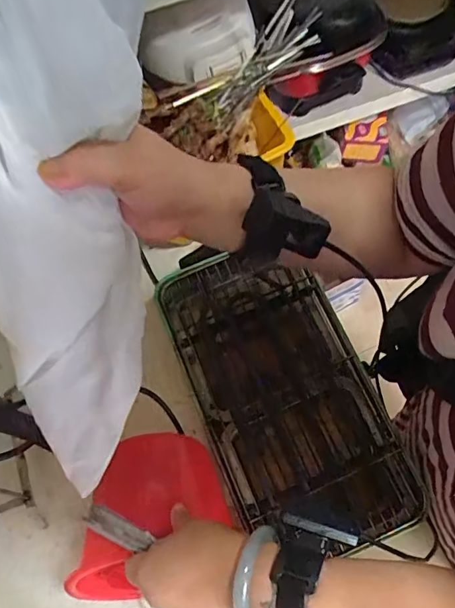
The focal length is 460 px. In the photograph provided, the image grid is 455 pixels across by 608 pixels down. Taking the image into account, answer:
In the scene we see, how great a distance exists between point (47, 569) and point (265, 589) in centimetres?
42.0

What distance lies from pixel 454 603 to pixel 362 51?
129.5 cm

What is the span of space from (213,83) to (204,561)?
2.082 feet

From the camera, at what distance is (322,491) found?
514 millimetres

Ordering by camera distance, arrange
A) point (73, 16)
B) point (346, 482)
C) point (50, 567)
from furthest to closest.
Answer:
1. point (50, 567)
2. point (346, 482)
3. point (73, 16)

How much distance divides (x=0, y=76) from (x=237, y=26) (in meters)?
0.96

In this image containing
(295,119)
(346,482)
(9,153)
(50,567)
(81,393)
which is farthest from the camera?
(295,119)

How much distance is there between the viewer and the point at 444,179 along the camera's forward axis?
1.191 feet

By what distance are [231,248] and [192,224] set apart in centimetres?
4.5

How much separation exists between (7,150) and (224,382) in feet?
1.31

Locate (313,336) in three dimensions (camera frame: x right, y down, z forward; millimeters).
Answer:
(127, 52, 648)

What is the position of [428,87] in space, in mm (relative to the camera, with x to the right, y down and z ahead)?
(577, -587, 1374)

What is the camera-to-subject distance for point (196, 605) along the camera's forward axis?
333mm

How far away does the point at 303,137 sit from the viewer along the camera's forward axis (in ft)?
4.43

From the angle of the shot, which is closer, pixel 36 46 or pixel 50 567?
pixel 36 46

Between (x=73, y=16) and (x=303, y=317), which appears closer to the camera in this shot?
(x=73, y=16)

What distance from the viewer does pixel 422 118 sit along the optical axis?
153.1cm

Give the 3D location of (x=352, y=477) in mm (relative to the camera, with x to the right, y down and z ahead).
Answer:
(154, 213, 514)

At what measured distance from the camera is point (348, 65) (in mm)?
1262

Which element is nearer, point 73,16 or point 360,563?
point 73,16

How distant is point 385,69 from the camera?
1322 mm

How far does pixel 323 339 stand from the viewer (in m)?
0.64

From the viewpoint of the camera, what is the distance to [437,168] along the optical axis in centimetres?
36.8
